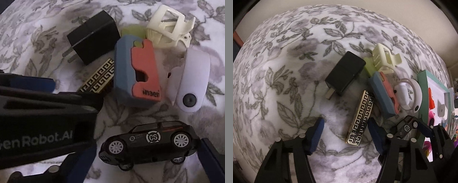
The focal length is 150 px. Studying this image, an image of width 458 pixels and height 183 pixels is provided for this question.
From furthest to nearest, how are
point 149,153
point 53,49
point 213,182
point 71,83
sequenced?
point 53,49 > point 71,83 > point 149,153 > point 213,182

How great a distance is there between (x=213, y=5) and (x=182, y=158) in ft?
0.767

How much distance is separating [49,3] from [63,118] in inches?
14.55

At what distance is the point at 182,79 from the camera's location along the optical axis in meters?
0.090

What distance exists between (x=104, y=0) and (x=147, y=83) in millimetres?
201

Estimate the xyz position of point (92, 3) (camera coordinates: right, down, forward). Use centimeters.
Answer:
(-4.5, -15.8, 23.8)

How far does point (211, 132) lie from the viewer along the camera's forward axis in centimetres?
10.6

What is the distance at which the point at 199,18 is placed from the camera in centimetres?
16.4

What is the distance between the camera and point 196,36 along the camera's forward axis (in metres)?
0.152

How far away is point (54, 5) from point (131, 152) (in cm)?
33.8

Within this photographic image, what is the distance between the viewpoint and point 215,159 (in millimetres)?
67

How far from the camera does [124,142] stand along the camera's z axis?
9.6cm

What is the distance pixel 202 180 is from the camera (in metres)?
0.091

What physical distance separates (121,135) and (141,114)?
3.8cm

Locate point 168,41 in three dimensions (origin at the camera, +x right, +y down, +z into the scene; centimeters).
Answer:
(5.5, -5.2, 13.8)

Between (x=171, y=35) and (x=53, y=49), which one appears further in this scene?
(x=53, y=49)

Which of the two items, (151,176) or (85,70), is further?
(85,70)

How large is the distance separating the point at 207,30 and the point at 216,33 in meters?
0.012

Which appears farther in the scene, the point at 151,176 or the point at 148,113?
the point at 148,113

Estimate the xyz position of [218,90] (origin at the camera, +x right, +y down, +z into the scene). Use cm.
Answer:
(10.2, -0.2, 11.9)

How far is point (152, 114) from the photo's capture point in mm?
128

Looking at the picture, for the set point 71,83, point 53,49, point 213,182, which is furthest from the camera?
point 53,49

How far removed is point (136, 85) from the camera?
113 mm
